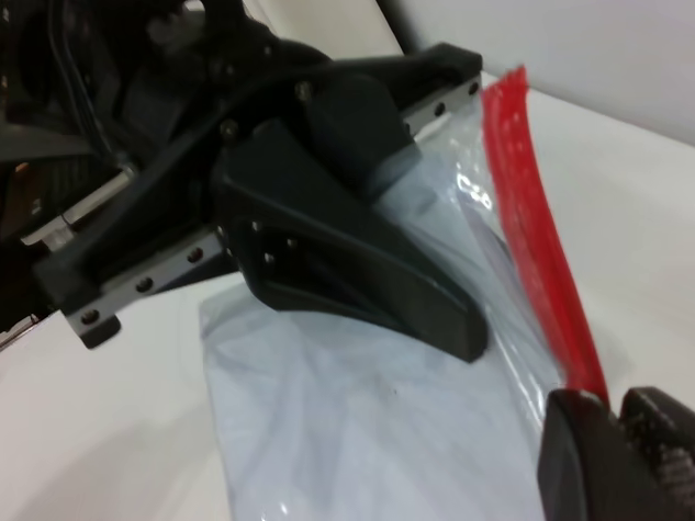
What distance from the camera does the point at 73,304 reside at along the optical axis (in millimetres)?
164

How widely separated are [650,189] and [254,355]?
257 millimetres

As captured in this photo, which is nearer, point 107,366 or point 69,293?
point 69,293

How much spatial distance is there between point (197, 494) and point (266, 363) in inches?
3.38

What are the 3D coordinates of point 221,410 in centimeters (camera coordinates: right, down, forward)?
(-7.9, 9.4, 41.8)

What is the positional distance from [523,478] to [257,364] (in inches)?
7.40

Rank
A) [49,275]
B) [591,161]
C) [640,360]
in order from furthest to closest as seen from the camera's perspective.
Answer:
1. [591,161]
2. [640,360]
3. [49,275]

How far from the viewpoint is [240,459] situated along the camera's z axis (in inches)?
15.10

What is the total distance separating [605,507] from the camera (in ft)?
0.285

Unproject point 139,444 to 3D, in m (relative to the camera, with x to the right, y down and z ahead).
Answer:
(-0.137, 0.122, 0.440)

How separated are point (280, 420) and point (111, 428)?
0.152 meters

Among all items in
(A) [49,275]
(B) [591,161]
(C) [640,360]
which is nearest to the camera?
(A) [49,275]

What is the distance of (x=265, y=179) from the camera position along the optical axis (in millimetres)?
158

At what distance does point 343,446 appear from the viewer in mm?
354

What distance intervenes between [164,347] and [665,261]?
345 millimetres

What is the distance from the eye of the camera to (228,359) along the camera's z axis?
44.2 centimetres

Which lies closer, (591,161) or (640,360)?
(640,360)

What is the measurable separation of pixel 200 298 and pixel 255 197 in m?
0.382

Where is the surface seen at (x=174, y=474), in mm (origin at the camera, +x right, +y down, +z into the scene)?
(-105, 130, 406)

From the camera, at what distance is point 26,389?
1.838ft

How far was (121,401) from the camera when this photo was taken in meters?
0.483

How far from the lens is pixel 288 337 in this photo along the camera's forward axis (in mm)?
426
